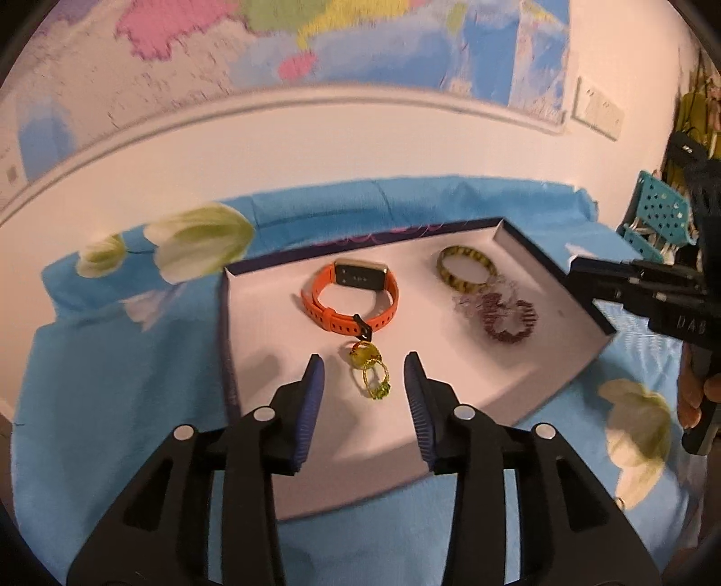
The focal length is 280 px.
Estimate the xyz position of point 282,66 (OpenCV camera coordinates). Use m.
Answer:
(-0.075, -0.210, 0.188)

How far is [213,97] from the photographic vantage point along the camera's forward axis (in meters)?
0.185

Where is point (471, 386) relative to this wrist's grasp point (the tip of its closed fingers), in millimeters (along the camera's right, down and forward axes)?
(74, 31, 41)

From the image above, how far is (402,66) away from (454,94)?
0.076m

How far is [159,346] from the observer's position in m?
0.173

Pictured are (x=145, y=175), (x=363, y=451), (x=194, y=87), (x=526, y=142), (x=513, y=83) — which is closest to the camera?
(x=363, y=451)

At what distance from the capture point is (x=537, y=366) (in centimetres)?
18.2

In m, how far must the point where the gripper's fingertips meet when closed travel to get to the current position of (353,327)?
0.059

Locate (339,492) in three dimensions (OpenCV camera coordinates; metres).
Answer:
(-0.013, 0.109, 0.121)

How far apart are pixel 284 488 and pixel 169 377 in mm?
113

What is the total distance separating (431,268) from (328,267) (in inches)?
3.84

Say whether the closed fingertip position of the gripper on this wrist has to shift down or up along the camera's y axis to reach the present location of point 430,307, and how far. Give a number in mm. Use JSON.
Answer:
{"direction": "up", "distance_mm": 21}

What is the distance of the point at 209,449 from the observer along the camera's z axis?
0.209 ft

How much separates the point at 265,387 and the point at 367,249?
14.7 cm

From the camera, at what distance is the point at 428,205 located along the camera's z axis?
0.321 m

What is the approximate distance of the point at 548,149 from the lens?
35.0 centimetres

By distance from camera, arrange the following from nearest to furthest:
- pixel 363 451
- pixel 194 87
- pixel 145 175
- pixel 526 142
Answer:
pixel 363 451 < pixel 194 87 < pixel 145 175 < pixel 526 142

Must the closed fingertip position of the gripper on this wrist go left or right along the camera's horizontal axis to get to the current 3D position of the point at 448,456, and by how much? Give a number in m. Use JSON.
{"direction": "right", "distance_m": 0.024}

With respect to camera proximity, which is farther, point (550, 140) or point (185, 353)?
point (550, 140)

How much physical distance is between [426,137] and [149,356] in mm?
359

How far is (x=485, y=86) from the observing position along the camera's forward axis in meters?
0.254

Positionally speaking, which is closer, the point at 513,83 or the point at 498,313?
the point at 498,313

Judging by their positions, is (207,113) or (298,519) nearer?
(298,519)

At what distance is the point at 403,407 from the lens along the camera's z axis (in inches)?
6.31

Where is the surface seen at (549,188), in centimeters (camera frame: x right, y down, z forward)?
(33.3, -18.2, 38.8)

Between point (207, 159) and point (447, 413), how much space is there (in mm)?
290

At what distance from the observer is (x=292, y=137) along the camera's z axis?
24.4 cm
